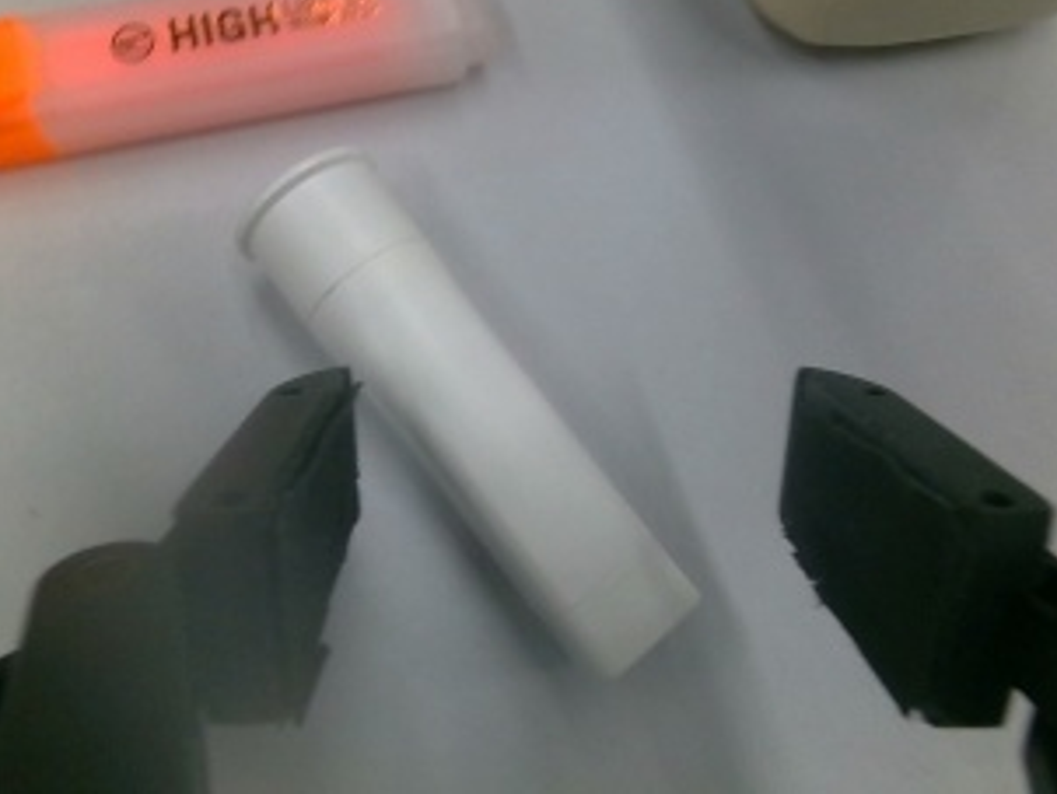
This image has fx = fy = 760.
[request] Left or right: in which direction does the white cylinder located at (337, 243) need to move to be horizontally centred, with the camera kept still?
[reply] Right.
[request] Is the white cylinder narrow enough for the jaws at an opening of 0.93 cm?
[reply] No.
